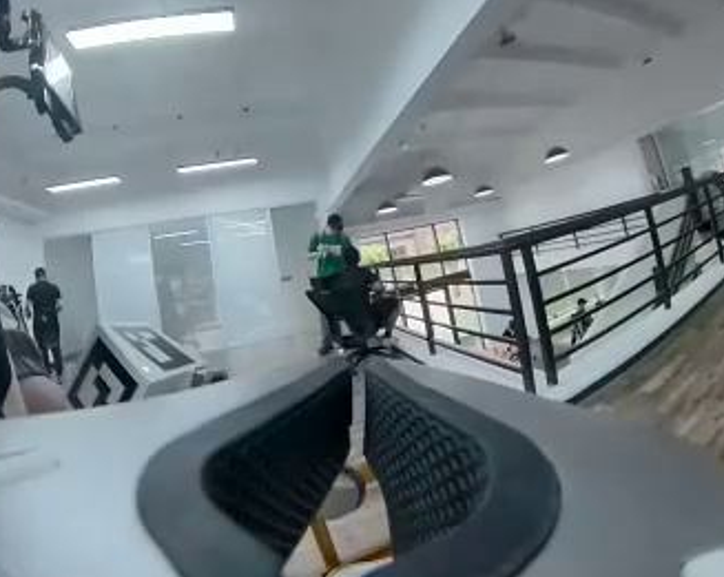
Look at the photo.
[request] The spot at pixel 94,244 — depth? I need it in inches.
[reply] 208.6 inches
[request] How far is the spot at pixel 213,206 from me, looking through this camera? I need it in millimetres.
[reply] 5627 millimetres
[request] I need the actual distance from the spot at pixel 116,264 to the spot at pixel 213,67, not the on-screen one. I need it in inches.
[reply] 164.1 inches
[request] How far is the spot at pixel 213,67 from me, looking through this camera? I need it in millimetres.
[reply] 3224 millimetres
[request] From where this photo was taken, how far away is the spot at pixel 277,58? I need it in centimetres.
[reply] 330.8 centimetres
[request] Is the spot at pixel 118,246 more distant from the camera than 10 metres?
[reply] no
